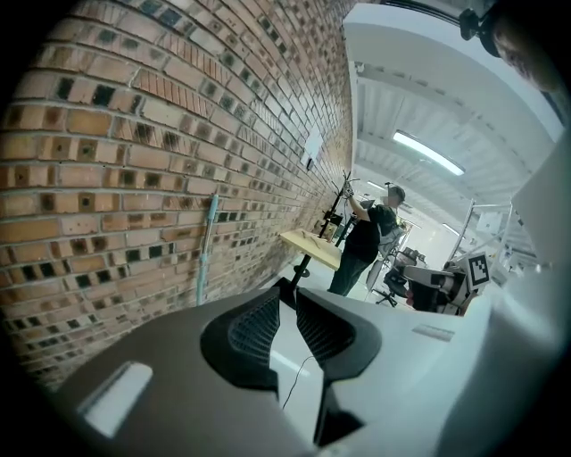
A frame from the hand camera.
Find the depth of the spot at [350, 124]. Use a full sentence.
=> The spot at [350, 124] has a depth from the camera of 1.55 metres.
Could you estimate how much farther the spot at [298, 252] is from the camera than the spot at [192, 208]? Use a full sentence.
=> The spot at [298, 252] is farther from the camera than the spot at [192, 208] by 2.01 metres.
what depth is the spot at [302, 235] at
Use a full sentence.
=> The picture puts the spot at [302, 235] at a depth of 1.52 metres.
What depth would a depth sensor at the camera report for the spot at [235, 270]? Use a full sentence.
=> From the lens, the spot at [235, 270] is about 0.87 metres away.
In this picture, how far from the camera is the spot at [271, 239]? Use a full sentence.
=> The spot at [271, 239] is at a depth of 1.16 metres.
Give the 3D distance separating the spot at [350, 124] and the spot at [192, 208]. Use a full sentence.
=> Going straight from the spot at [350, 124] to the spot at [192, 208] covers 2.15 metres.
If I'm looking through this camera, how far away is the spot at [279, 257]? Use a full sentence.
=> The scene depth at the spot at [279, 257] is 1.60 metres.
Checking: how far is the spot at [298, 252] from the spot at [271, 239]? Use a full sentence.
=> The estimated distance from the spot at [271, 239] to the spot at [298, 252] is 1.38 metres.
